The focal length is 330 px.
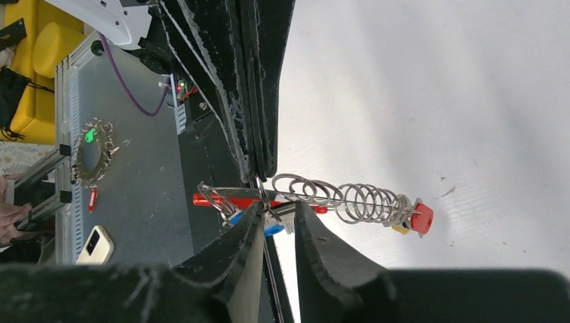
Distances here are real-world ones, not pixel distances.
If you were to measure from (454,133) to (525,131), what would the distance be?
6.5 cm

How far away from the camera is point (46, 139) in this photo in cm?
223.3

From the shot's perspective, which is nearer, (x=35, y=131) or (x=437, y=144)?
(x=437, y=144)

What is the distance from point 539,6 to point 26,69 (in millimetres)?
2748

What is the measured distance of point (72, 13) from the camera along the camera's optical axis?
42.7 centimetres

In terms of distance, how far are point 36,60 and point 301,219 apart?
2715mm

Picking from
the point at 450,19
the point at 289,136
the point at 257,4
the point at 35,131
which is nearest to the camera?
the point at 257,4

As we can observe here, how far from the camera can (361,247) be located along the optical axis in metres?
0.396

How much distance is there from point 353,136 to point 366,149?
0.025 m

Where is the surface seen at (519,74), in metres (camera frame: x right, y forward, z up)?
(0.248, 0.345, 0.092)

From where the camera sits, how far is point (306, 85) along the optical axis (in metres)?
0.481

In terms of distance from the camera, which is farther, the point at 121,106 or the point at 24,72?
the point at 24,72

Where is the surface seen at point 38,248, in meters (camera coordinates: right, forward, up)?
(-0.717, 0.924, -0.253)

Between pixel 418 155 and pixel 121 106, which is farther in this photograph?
pixel 121 106

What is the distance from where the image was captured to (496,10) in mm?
369

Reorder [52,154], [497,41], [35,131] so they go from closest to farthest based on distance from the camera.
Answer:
[497,41]
[52,154]
[35,131]

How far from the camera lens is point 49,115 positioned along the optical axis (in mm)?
2128

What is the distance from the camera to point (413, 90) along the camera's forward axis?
0.399m

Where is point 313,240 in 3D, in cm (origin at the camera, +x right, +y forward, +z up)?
(0.8, 9.5, -2.3)

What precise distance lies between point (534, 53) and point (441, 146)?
0.427 feet

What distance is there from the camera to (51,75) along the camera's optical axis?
212.1 centimetres

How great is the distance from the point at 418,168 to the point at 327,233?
0.312 meters

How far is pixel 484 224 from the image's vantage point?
33.6 centimetres
